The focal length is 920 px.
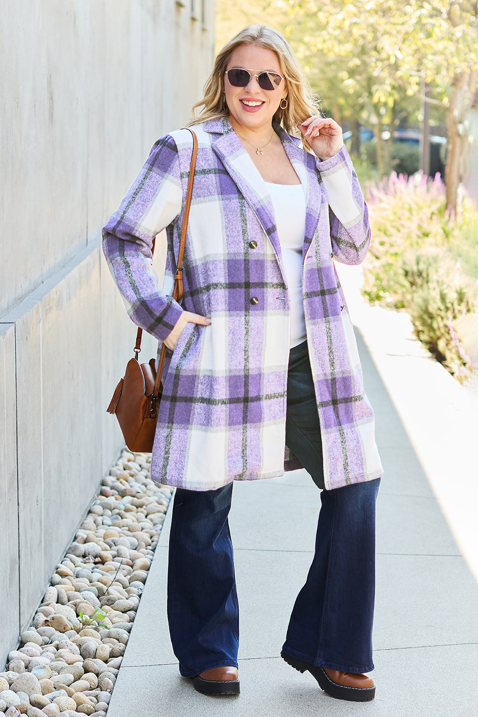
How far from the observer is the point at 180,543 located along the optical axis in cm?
271

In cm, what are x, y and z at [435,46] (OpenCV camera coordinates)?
(223, -354, 1048)

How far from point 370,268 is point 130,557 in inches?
322

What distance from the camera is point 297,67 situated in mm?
2707

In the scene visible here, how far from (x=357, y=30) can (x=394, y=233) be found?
2589 mm

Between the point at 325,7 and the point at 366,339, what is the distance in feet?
17.6

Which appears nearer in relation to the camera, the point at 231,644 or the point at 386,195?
the point at 231,644

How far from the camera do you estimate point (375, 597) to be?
143 inches

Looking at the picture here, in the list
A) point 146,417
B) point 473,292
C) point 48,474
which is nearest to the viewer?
point 146,417

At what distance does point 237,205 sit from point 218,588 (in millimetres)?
1123

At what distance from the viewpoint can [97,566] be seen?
13.0 feet

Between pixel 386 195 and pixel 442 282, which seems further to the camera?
pixel 386 195

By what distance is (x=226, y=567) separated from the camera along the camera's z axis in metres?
2.75

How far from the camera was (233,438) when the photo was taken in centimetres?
256

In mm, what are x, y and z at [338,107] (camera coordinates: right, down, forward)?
(3805, -9617, 35406)

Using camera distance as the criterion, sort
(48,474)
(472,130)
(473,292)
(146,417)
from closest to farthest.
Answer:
(146,417)
(48,474)
(473,292)
(472,130)

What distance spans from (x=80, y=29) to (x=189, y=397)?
7.78 ft

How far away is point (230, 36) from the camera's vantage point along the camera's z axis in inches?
982

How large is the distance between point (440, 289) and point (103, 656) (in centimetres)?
571

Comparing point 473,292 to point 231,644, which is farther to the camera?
point 473,292

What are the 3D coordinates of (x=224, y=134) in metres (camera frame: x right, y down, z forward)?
(-0.04, -0.64, 2.63)

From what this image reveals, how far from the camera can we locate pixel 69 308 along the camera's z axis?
152 inches

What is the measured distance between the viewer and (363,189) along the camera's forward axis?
2631 cm
